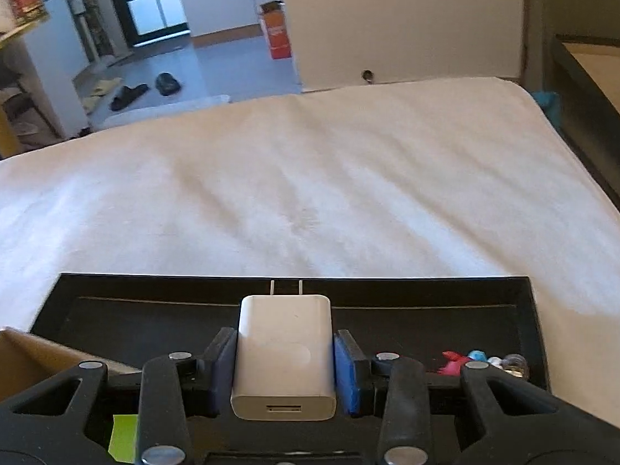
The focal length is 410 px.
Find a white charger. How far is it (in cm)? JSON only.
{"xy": [284, 374], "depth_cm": 11.4}
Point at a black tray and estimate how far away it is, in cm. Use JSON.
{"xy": [128, 319], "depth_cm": 34.5}
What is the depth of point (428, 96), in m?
0.547
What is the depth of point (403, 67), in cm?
145.9
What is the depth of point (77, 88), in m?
2.421
